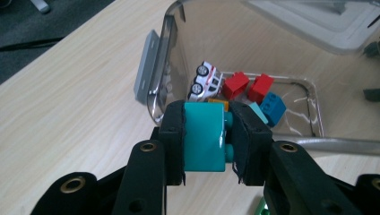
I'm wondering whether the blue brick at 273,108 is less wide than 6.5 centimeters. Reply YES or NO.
YES
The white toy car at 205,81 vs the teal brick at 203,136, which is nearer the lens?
teal brick
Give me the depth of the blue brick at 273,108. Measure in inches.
10.2
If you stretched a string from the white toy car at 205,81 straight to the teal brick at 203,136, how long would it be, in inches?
7.4
